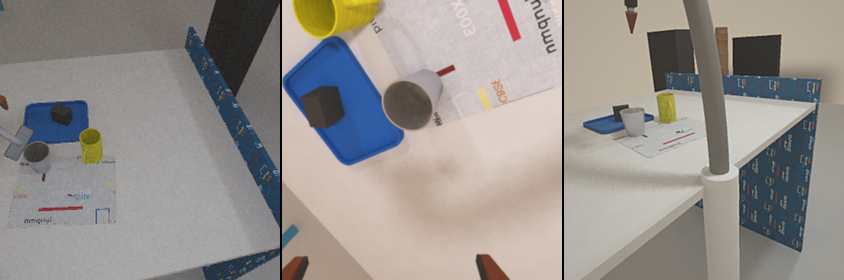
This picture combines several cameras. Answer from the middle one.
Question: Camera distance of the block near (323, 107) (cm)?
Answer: 50.9 cm

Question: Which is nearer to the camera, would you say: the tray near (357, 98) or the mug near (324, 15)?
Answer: the mug

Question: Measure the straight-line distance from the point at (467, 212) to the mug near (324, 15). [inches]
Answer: 18.9 in

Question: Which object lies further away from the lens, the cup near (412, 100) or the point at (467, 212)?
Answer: the point at (467, 212)

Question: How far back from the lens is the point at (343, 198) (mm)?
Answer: 739 mm

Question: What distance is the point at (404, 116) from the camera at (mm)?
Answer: 447 mm

